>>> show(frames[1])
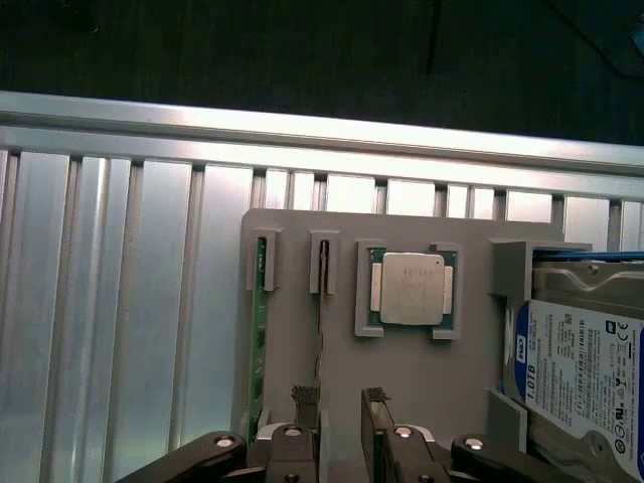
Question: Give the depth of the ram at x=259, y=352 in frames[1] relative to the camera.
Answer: 23.2 centimetres.

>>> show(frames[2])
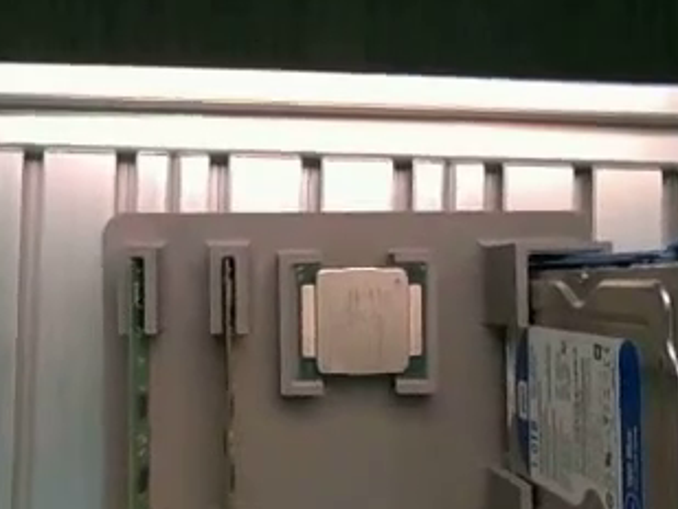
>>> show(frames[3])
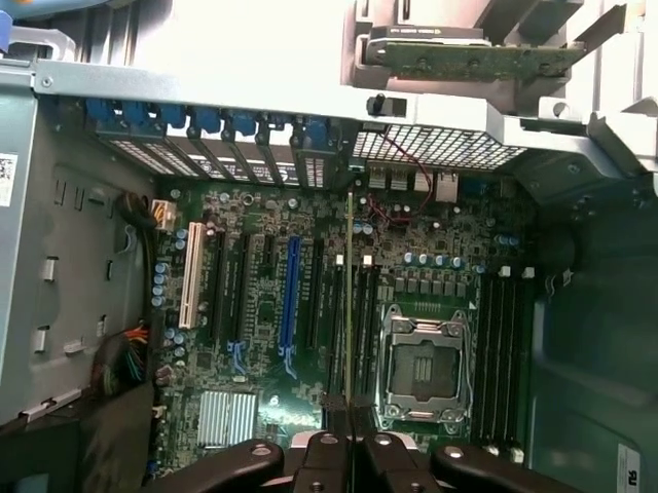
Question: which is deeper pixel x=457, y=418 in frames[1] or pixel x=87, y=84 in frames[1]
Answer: Pixel x=87, y=84 in frames[1].

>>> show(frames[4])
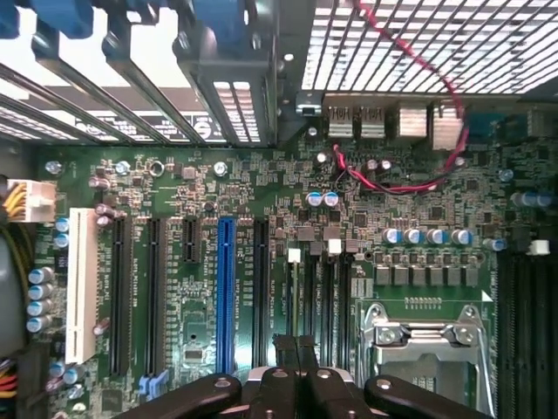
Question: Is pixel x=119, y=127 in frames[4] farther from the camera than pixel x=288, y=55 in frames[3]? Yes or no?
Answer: No.

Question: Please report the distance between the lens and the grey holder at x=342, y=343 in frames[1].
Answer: 24.7 centimetres.

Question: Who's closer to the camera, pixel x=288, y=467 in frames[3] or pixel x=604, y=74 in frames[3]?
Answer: Pixel x=288, y=467 in frames[3].

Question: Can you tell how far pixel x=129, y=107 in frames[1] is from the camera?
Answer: 25.6 centimetres.

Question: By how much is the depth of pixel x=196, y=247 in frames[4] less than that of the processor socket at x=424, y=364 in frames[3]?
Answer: 14.0 centimetres.

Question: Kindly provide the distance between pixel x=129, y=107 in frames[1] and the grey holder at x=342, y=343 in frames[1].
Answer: 20.5 centimetres.

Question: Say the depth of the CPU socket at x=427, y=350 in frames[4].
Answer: 19.4 centimetres.

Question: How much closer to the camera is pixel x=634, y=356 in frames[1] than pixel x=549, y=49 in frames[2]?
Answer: 112.2 centimetres.

